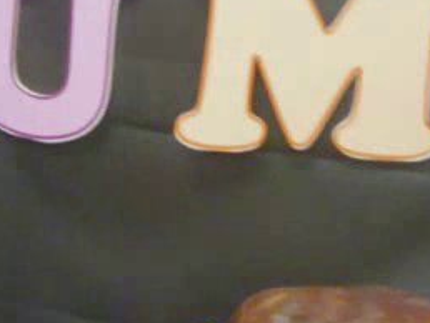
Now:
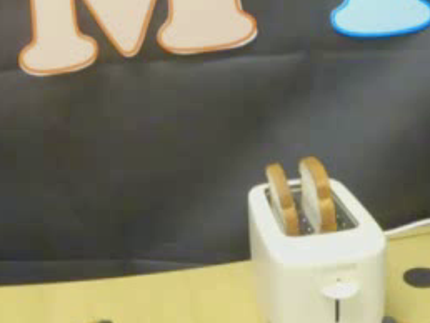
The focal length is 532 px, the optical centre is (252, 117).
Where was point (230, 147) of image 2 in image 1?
[375, 261]
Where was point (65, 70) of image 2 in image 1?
[224, 149]
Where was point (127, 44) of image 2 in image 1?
[300, 135]
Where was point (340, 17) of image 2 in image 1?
out of view
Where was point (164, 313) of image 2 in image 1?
out of view
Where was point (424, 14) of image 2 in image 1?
out of view
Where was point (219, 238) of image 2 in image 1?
out of view
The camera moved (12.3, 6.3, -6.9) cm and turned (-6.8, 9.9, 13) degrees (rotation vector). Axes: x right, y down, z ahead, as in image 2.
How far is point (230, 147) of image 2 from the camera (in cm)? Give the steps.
Match in image 1: (375, 261)
Lens distortion: too large to triangulate
Depth ≈ 83.4 cm
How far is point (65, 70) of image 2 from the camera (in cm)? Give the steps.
Match in image 1: (224, 149)
Lens distortion: too large to triangulate
Depth ≈ 76.0 cm
